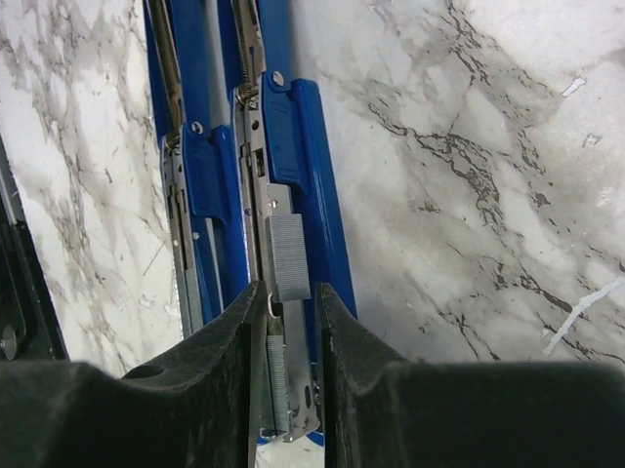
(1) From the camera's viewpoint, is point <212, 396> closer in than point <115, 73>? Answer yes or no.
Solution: Yes.
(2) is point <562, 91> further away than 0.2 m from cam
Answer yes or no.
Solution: No.
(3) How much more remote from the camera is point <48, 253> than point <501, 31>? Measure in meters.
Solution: 0.203 m.
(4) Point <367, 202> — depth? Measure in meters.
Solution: 0.168 m.
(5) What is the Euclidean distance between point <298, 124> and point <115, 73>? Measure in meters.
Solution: 0.176 m.
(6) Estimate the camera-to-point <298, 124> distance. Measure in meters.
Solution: 0.174 m.
